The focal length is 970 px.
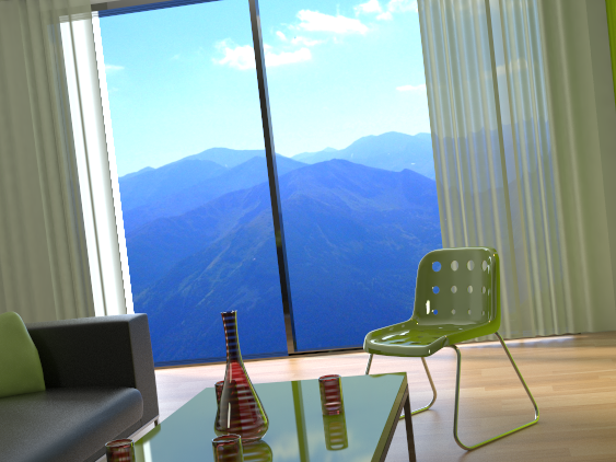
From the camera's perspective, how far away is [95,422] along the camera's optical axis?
3.65 metres

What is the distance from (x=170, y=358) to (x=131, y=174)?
93.7 inches

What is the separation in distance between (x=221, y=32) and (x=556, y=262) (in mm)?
7555

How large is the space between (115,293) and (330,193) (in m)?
6.32

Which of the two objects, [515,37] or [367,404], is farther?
[515,37]

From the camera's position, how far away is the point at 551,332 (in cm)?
602

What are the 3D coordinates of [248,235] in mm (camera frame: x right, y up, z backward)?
(-762, -64, -12610)

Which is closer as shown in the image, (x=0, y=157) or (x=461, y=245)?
(x=461, y=245)

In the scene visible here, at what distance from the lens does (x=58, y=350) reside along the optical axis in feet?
13.9

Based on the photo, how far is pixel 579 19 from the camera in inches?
231

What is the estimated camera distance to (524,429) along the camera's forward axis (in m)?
4.00

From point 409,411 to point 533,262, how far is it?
2.56m

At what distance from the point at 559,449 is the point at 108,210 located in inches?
147

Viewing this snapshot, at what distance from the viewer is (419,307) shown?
4387mm

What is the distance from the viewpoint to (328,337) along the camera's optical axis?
12655 mm

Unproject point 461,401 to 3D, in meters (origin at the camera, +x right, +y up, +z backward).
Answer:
(0.74, -0.82, -4.64)

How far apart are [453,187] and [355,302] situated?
6.66 meters

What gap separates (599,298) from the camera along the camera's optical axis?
5.94m

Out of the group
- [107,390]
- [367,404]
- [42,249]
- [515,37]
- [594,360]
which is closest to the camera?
[367,404]

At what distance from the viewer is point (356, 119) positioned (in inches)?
491

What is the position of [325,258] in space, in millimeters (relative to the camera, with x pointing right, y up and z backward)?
(230, -363, -12602)

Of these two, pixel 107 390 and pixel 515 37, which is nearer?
pixel 107 390

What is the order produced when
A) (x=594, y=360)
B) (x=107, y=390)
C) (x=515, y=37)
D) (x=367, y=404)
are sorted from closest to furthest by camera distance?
(x=367, y=404), (x=107, y=390), (x=594, y=360), (x=515, y=37)
